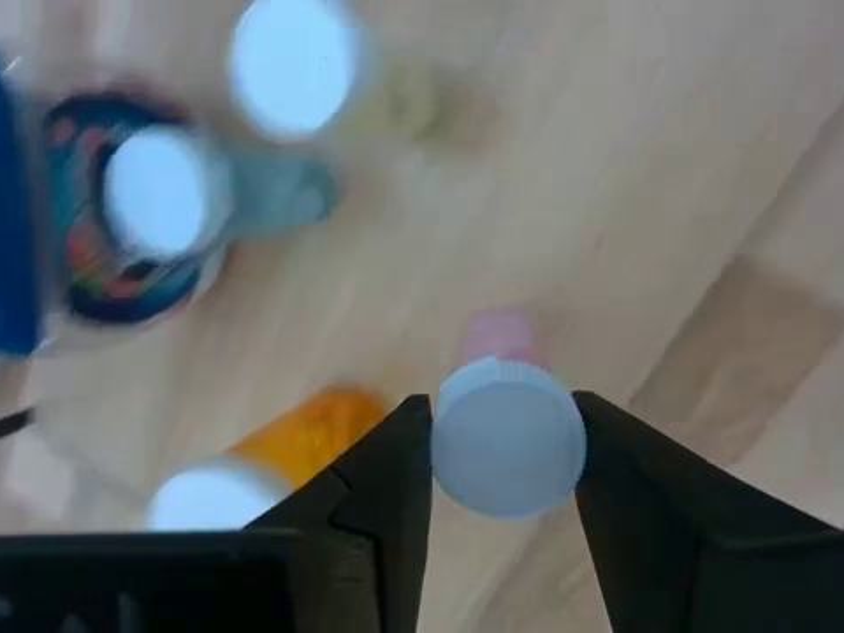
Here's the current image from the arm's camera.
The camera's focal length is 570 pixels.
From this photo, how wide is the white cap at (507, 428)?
0.025 metres
